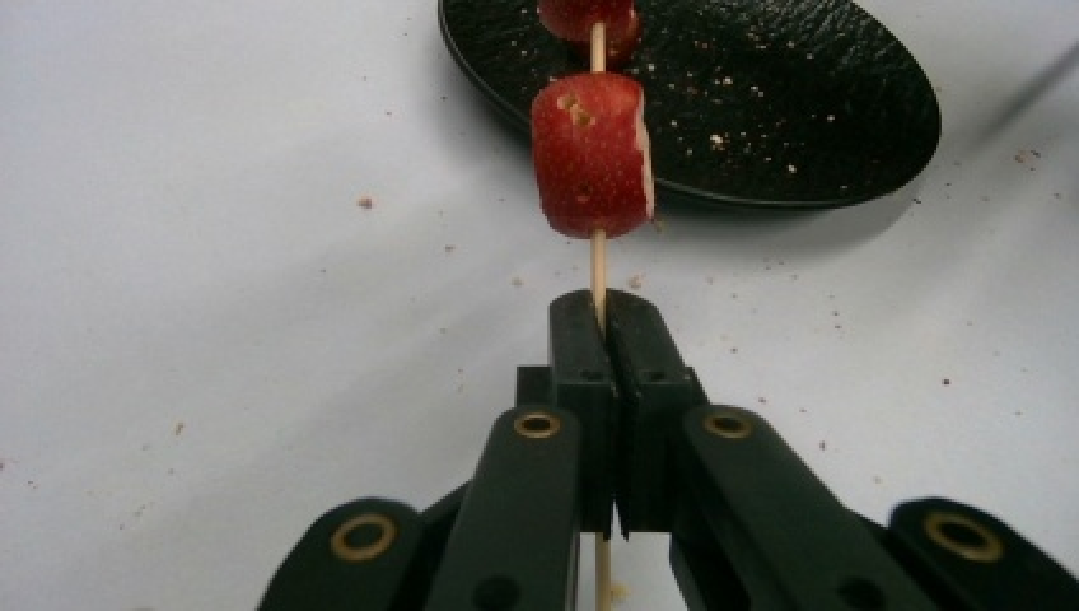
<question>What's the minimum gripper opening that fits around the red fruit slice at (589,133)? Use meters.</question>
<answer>Roughly 0.017 meters</answer>
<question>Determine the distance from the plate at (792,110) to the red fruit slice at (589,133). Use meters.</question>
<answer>Roughly 0.185 meters</answer>
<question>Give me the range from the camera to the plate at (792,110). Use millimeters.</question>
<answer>Roughly 228 millimeters</answer>
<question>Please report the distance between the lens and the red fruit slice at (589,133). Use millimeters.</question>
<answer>Roughly 81 millimeters</answer>
